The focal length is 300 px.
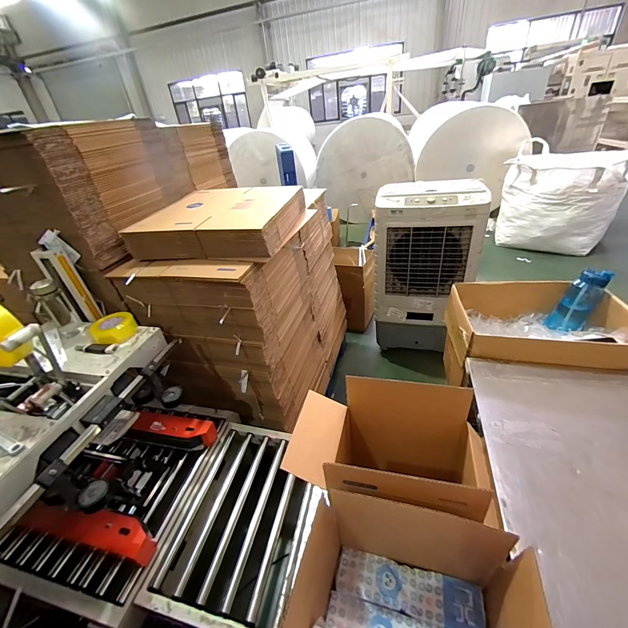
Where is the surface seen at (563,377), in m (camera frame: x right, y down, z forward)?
(0.840, 0.215, 1.016)

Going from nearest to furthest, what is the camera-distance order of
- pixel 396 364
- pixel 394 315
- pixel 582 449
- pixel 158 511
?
1. pixel 582 449
2. pixel 158 511
3. pixel 394 315
4. pixel 396 364

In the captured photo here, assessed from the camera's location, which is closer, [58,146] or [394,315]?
[58,146]

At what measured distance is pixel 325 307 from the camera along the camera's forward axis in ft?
6.981

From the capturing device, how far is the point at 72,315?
1.238 m

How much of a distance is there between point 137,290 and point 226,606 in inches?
43.74

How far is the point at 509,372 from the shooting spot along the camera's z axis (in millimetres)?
1052

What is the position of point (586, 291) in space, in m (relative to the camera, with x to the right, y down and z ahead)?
(1.170, -0.095, 1.294)

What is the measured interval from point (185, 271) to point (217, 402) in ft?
2.429

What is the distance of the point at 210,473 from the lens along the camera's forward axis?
48.82 inches

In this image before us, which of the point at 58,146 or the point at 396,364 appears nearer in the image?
the point at 58,146

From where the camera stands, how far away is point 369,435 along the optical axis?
3.357 feet

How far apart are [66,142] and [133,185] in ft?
1.074

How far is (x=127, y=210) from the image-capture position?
4.437 ft

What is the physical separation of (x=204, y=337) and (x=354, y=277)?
5.116 ft

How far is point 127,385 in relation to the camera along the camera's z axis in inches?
41.03

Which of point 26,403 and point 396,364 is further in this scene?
point 396,364

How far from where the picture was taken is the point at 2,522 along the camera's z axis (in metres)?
0.708

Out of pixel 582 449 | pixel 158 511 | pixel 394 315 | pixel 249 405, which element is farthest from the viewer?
pixel 394 315

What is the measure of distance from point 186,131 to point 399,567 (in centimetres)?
206.7

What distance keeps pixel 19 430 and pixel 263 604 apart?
866 mm

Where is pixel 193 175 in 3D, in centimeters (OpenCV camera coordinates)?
(-69.4, -79.7, 173.6)

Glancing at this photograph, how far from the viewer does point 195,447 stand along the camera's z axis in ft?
4.262
